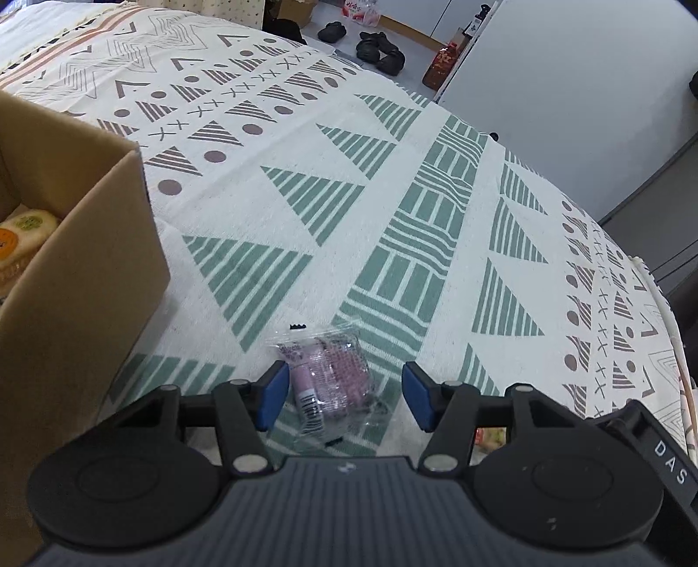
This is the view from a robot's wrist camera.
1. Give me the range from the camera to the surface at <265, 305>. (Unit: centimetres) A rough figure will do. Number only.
16
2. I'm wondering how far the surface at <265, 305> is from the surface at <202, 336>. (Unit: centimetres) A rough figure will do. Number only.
4
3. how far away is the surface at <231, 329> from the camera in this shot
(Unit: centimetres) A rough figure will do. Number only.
15
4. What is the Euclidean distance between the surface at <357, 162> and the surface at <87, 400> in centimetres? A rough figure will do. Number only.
24
